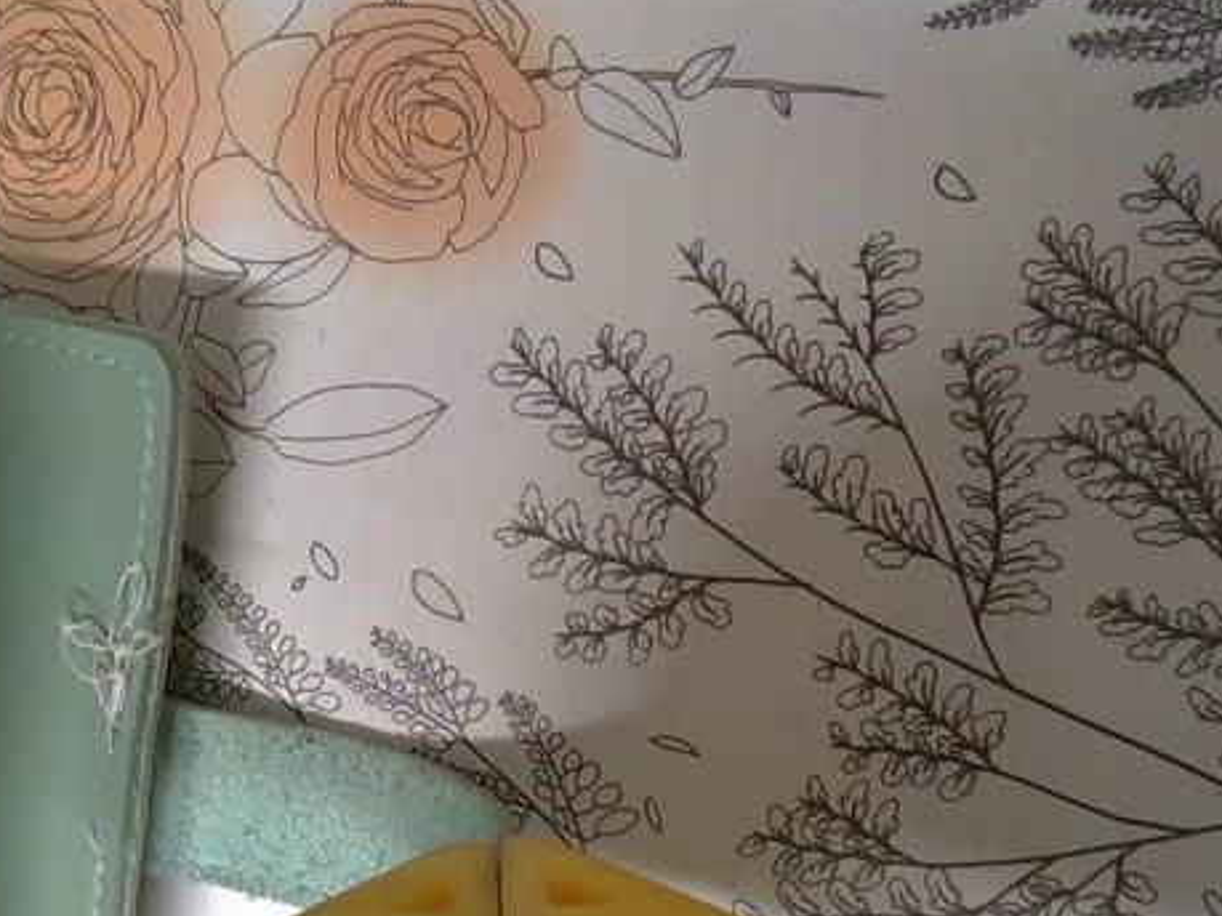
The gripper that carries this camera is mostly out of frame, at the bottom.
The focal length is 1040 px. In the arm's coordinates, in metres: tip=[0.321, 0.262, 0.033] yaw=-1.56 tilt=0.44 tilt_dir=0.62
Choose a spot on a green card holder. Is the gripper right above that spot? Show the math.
Green card holder: pixel (17, 430)
Spot straight below the gripper: (541, 812)
Gap right in the picture ≈ -0.055 m
Gap up in the picture ≈ 0.043 m
Picture right, in the arm's axes = (cos(yaw), sin(yaw)) = (cos(-1.56), sin(-1.56)) = (0.011, -1.000)
Picture up, in the arm's axes = (-sin(yaw), cos(yaw)) = (1.000, 0.011)
Move = gap right × picture right + gap up × picture up = -0.055 × (0.011, -1.000) + 0.043 × (1.000, 0.011) = (0.042, 0.055) m
Target = tip + move = (0.321, 0.262) + (0.042, 0.055) = (0.363, 0.317) m
Distance to move = √(0.042² + 0.055²) = 0.069 m
Lined up (within 0.02 m)? 0.069 ≥ 0.02, so no
